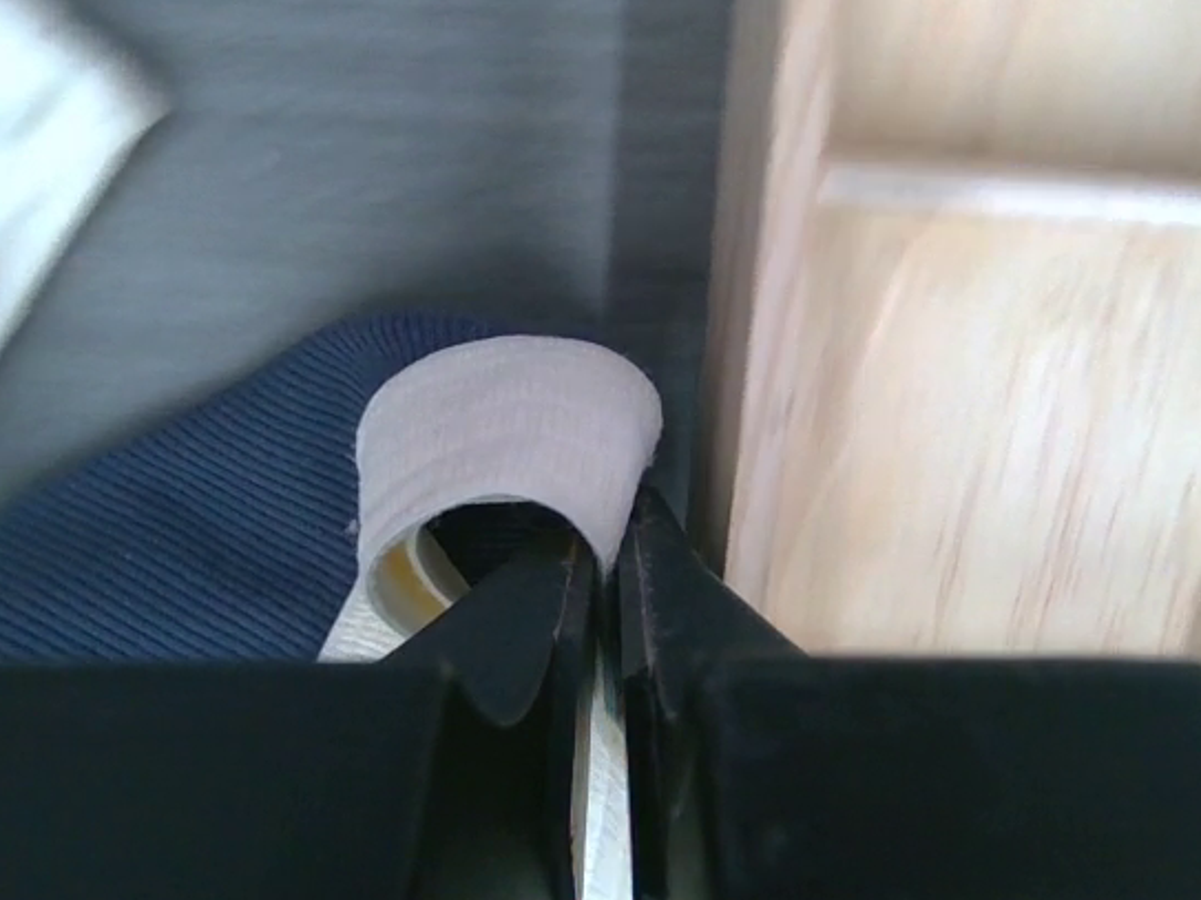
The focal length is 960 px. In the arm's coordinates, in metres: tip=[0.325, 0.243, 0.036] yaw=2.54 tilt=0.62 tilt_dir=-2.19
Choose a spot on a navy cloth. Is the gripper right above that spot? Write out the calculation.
Navy cloth: pixel (140, 580)
Where the gripper would land: (604, 464)
Error right in the picture ≈ -0.072 m
Error up in the picture ≈ -0.010 m
Picture right, in the arm's axes = (cos(yaw), sin(yaw)) = (cos(2.54), sin(2.54)) = (-0.824, 0.566)
Picture up, in the arm's axes = (-sin(yaw), cos(yaw)) = (-0.566, -0.824)
Move = error right × picture right + error up × picture up = -0.072 × (-0.824, 0.566) + (-0.010) × (-0.566, -0.824) = (0.065, -0.033) m
Goal = tip + move = (0.325, 0.243) + (0.065, -0.033) = (0.390, 0.210) m
Length of the move = √(0.065² + (-0.033)²) = 0.073 m
Lined up (within 0.02 m)? 0.073 ≥ 0.02, so no
